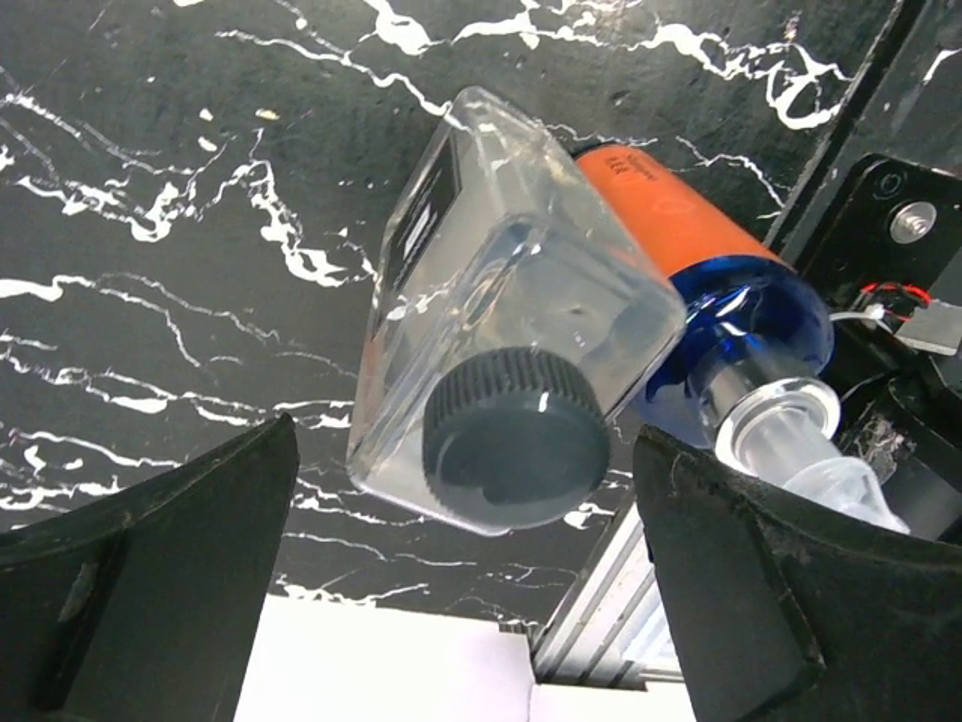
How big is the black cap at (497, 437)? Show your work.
Physical span: about 3.3 cm
Edges: (423, 437), (606, 437)
Span in the image = 606 - 423 = 183 px
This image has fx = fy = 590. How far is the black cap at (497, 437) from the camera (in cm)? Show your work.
Distance = focal length * physical span / span in the image = 590 * 3.3 / 183 = 10.6 cm
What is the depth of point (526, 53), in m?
0.230
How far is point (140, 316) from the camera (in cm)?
28.2
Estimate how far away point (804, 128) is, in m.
0.252
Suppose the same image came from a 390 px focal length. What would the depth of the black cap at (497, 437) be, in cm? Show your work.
Distance = focal length * physical span / span in the image = 390 * 3.3 / 183 = 7.0 cm
